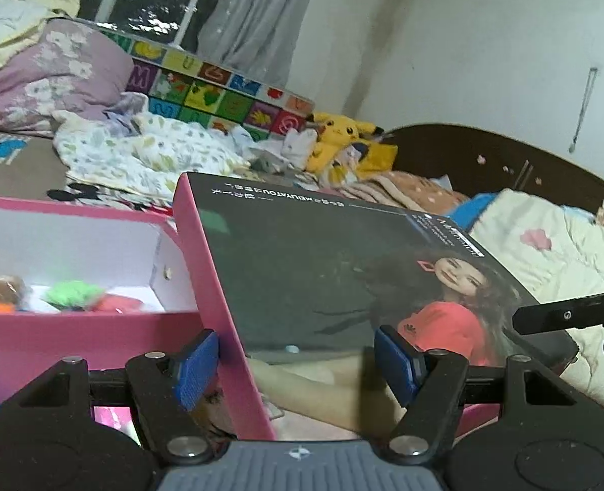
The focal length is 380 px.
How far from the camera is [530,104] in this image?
1.325 meters

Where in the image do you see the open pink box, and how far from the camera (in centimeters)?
(24, 341), 19.8 centimeters

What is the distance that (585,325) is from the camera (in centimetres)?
19.1

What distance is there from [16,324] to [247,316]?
174mm

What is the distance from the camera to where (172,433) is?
6.1cm

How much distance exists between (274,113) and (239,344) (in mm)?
1962

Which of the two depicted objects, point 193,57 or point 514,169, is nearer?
point 514,169

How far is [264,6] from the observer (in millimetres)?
1573

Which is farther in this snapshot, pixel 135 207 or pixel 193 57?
pixel 193 57

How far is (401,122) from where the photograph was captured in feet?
6.274

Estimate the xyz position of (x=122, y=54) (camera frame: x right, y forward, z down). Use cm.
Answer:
(-73.9, 128.7, -78.9)

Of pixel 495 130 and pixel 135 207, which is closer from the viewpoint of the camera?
pixel 135 207

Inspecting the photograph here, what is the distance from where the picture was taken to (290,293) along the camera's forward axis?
156 mm

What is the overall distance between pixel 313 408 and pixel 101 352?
194 mm

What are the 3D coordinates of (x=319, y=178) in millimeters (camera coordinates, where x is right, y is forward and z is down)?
(85, 1862, -331)

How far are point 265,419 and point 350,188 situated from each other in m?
1.338

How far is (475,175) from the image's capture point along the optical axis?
1428 mm

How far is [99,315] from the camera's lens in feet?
0.759
